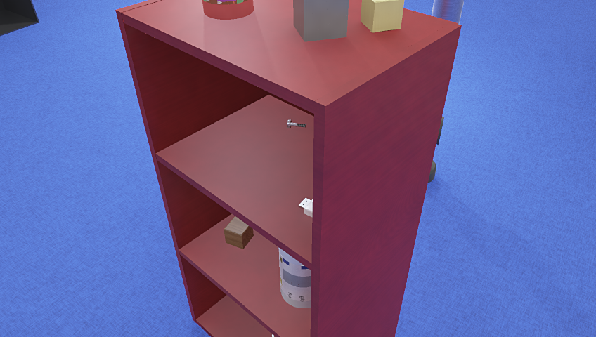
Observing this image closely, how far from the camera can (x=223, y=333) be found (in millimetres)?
803

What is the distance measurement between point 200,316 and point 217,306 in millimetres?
34

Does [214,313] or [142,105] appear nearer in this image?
[142,105]

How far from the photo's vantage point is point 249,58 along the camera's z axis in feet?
1.318

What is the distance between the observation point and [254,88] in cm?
68.6

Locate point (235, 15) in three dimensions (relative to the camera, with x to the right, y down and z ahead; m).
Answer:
(-0.062, -0.151, 0.470)

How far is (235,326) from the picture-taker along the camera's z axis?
81.4cm

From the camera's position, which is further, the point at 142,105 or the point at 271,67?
the point at 142,105

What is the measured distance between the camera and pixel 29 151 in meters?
1.235

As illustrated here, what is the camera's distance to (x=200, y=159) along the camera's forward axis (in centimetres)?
59.0

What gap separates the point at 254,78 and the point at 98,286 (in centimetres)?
68.4

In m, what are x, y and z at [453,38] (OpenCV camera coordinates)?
(0.149, -0.125, 0.453)

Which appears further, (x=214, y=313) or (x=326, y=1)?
(x=214, y=313)

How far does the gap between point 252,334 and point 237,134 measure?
368mm

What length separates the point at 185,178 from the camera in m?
0.571

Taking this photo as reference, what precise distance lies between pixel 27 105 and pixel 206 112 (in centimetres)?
104.4

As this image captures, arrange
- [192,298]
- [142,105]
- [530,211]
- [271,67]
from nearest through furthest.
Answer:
[271,67] → [142,105] → [192,298] → [530,211]

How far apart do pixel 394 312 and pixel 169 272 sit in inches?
17.47

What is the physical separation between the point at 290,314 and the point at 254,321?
0.221 meters

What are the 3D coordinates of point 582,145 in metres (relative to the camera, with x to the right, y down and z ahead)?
(0.742, -0.060, 1.237)

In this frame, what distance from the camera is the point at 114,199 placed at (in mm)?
1088

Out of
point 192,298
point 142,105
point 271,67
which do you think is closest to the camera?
point 271,67

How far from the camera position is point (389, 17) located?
1.435 feet
